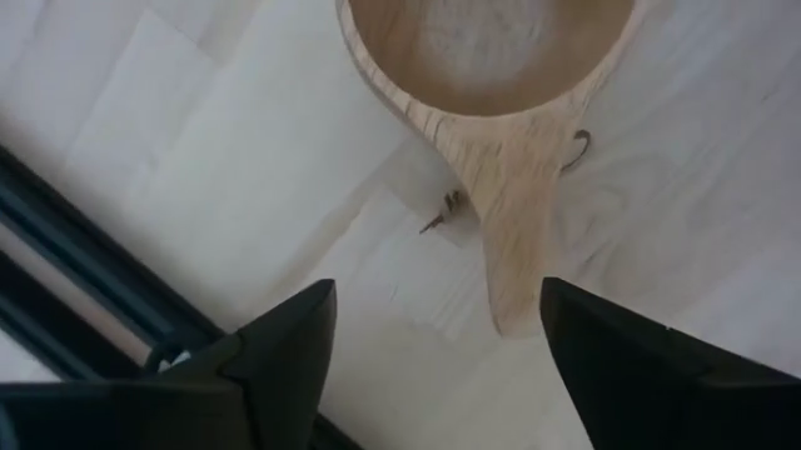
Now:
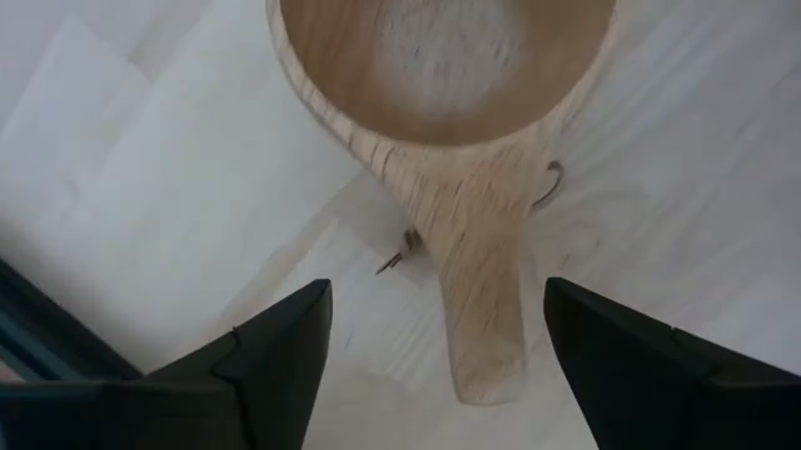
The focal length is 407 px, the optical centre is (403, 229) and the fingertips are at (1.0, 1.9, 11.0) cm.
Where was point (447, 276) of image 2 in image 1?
[488, 227]
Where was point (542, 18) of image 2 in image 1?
out of view
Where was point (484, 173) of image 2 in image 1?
[521, 138]
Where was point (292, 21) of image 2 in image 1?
[359, 9]
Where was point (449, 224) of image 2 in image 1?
[491, 181]
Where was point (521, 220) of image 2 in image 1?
[552, 176]
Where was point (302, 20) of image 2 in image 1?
[362, 8]
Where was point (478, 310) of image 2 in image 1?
[514, 258]
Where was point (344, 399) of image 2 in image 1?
[389, 346]
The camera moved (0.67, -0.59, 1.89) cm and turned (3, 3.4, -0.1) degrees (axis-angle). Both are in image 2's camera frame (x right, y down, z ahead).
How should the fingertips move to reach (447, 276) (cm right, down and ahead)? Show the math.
In image 1: (488, 227)
Lens distortion: small
Without the rotation = (488, 227) rotated by (-3, -3.4, 0.1) degrees = (463, 248)
Disparity in y = 248 - 276 = -28 px
Pixels from centre = 248 - 229 = 19 px
Depth = (focal length * move down - pixels from centre * move ahead) / disparity = (407 * (-0.59) - 19 * 1.89) / (-28) = (-240.13 - 35.91) / (-28) = -276.04 / (-28) = 9.9 cm
Right of the camera = (x - centre x) * depth / focal length = (447 - 403) * 9.9 / 407 = 1.1 cm
Down from the camera = (y - centre y) * depth / focal length = (276 - 229) * 9.9 / 407 = 1.1 cm
From the fingertips = (right, down, depth) - fingertips = (1.1, 1.1, 9.9) - (1.0, 1.9, 11.0) = (0.1, -0.8, -1.1) cm
If I closed now, would that point be between the fingertips? maybe
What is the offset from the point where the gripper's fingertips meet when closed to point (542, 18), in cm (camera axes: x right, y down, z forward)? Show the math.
In image 1: out of view, so can't triangulate
Depth by eye ~ 13.5 cm
Right of the camera = (x - centre x) * depth / focal length = (542 - 403) * 13.5 / 407 = 4.6 cm
Down from the camera = (y - centre y) * depth / focal length = (18 - 229) * 13.5 / 407 = -7.0 cm
From the fingertips = (right, down, depth) - fingertips = (4.6, -7.0, 13.5) - (1.0, 1.9, 11.0) = (3.6, -8.9, 2.5) cm
If I closed now, would that point be between the fingertips? no
